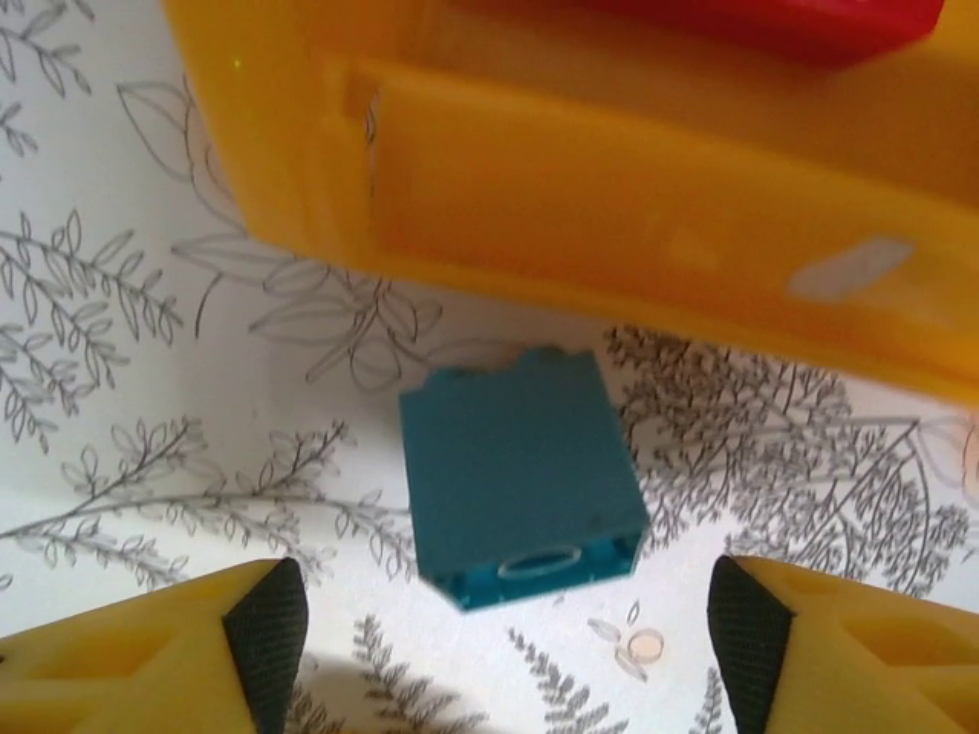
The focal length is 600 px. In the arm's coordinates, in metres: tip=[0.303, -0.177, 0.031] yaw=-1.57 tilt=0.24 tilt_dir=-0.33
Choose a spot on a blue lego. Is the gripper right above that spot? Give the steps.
Blue lego: at (519, 477)
Spot straight below the gripper: (503, 571)
Offset right in the picture ≈ 0.002 m
Offset up in the picture ≈ 0.021 m
Picture right, in the arm's axes = (cos(yaw), sin(yaw)) = (cos(-1.57), sin(-1.57)) = (0.001, -1.000)
Picture up, in the arm's axes = (-sin(yaw), cos(yaw)) = (1.000, 0.001)
Move = offset right × picture right + offset up × picture up = 0.002 × (0.001, -1.000) + 0.021 × (1.000, 0.001) = (0.021, -0.002) m
Goal = tip + move = (0.303, -0.177) + (0.021, -0.002) = (0.324, -0.179) m
Length of the move = √(0.021² + (-0.002)²) = 0.021 m
Lined up (within 0.02 m)? 0.021 ≥ 0.02, so no
